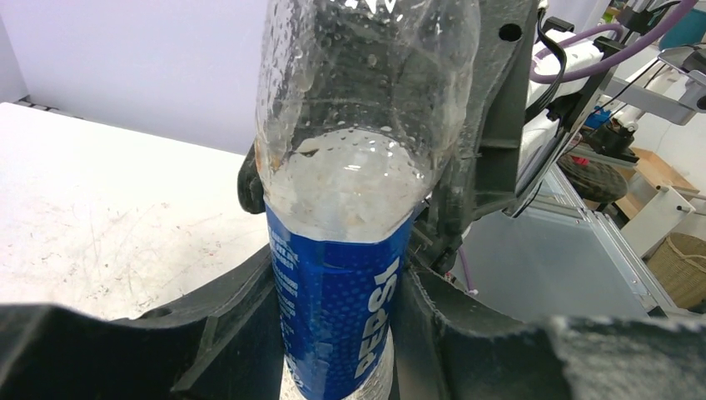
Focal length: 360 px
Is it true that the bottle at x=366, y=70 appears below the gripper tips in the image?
no

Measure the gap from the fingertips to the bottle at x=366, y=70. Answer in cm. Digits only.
9.0

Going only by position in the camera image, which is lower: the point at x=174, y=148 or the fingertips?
the fingertips

